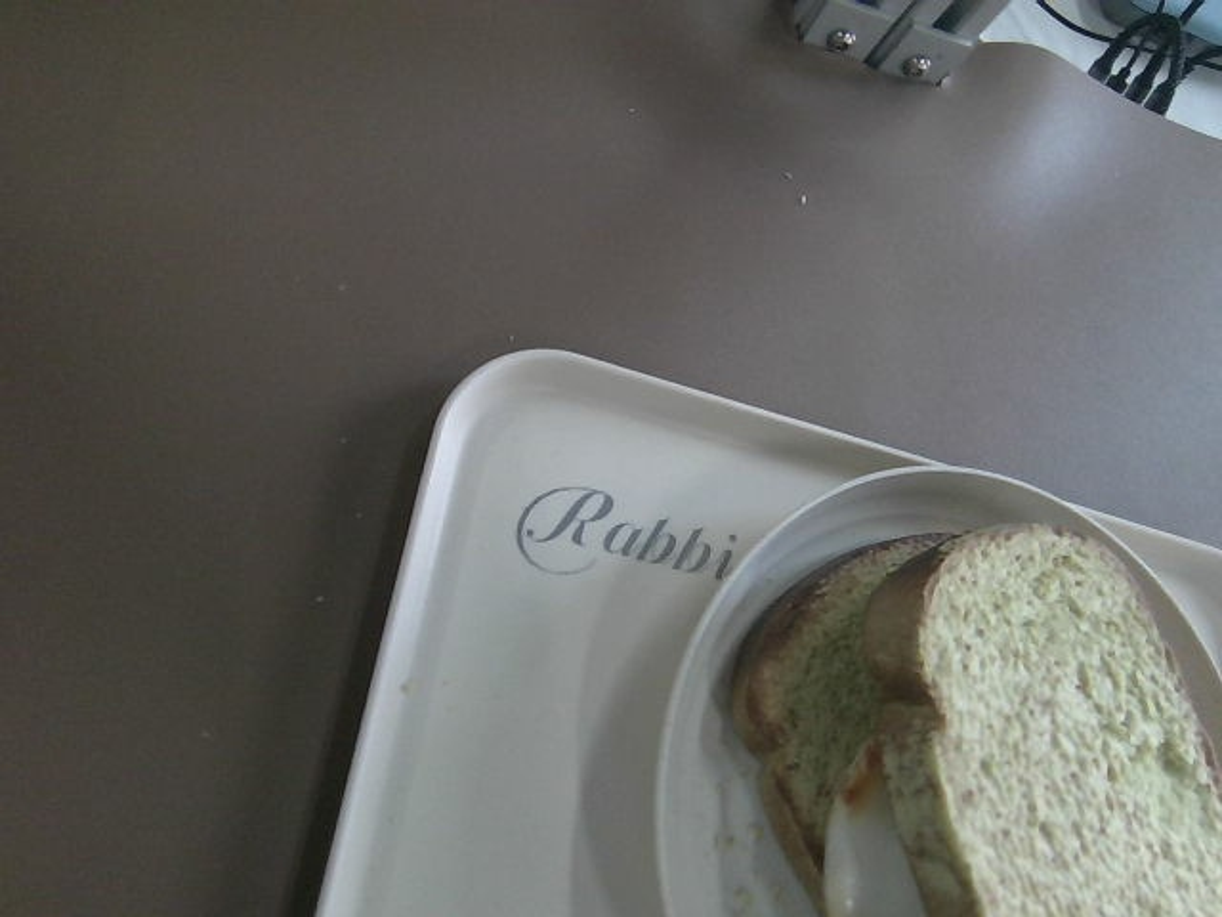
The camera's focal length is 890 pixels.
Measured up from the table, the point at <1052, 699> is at 74 mm.
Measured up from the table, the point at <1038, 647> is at 73 mm.
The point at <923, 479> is 24 mm above the table.
